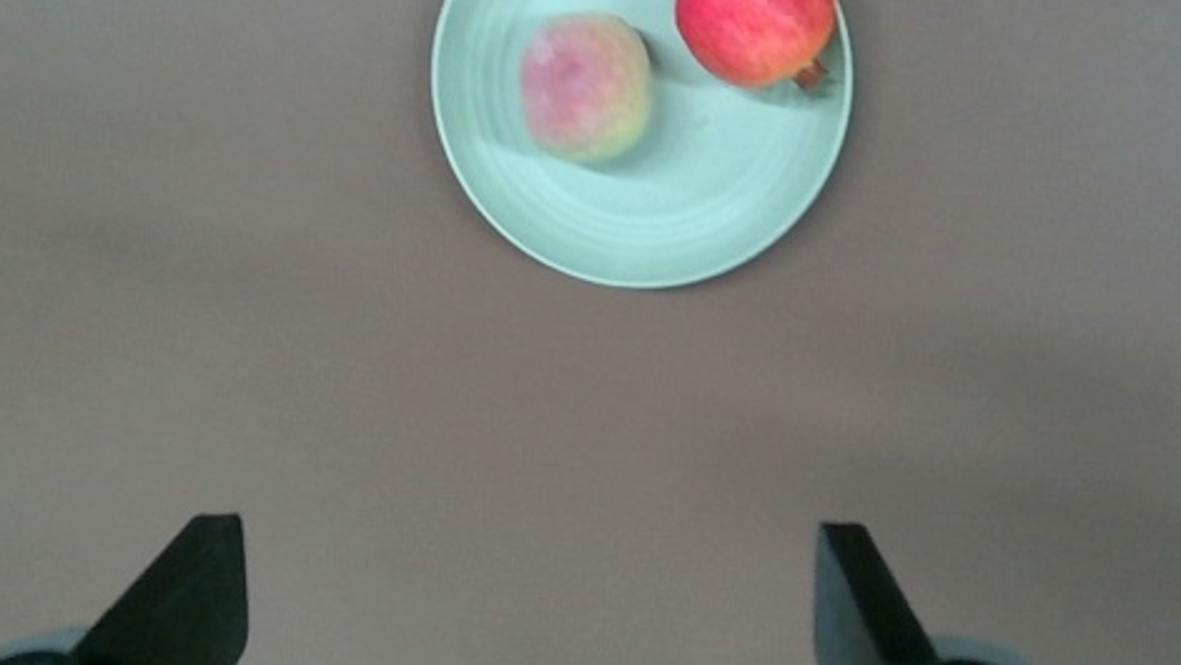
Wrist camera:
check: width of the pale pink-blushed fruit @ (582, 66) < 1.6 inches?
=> no
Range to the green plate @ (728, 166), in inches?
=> 21.2 inches
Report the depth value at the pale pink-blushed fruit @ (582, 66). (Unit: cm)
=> 48.6 centimetres
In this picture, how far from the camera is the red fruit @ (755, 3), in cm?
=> 45.6 centimetres
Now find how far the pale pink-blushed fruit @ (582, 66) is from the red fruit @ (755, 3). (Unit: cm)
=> 9.1 centimetres
